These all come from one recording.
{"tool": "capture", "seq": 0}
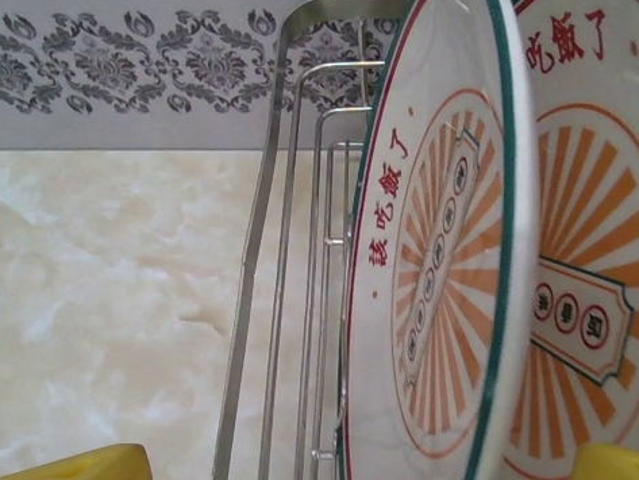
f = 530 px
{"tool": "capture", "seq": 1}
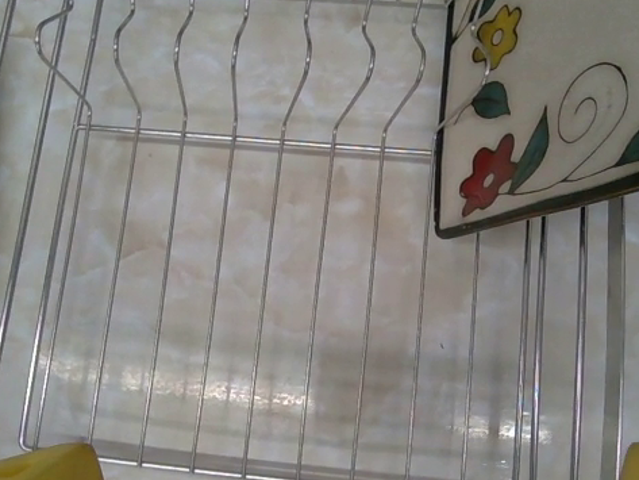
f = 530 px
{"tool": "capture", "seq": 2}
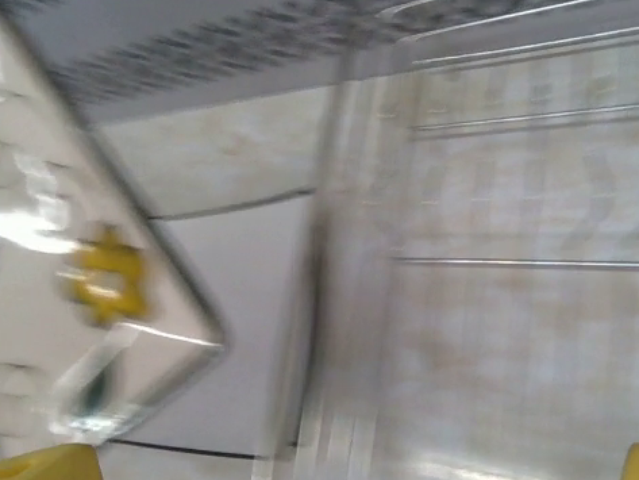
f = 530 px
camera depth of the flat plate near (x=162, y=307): 0.232 m.
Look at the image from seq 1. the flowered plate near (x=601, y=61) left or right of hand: Right.
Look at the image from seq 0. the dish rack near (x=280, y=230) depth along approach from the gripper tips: 0.226 m.
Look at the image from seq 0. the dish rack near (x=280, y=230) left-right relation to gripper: Left.
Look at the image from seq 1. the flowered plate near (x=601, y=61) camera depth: 0.214 m.
